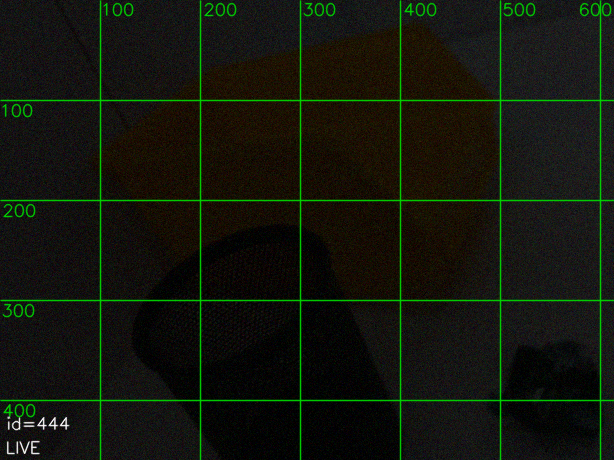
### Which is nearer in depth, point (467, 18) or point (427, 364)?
point (427, 364)

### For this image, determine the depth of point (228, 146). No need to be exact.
approximately 307 mm

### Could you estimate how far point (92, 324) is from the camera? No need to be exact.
approximately 370 mm

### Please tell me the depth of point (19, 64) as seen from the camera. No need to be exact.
approximately 340 mm

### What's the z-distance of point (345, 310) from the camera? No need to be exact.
approximately 225 mm

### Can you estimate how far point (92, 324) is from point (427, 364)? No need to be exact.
approximately 210 mm

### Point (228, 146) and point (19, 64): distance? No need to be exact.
approximately 139 mm

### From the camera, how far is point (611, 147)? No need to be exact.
approximately 397 mm

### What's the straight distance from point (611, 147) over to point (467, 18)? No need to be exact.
approximately 321 mm

